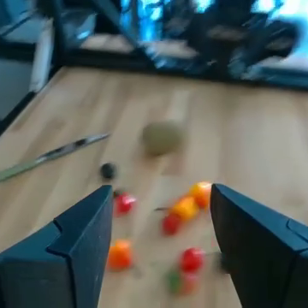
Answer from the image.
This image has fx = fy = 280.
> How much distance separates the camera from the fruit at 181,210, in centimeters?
34.3 centimeters.
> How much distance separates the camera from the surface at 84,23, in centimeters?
66.9 centimeters.
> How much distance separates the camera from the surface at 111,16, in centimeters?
54.1 centimeters.
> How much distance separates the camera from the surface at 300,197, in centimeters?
39.2 centimeters.
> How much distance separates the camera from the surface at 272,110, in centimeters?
53.6 centimeters.
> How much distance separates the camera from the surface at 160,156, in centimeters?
44.0 centimeters.
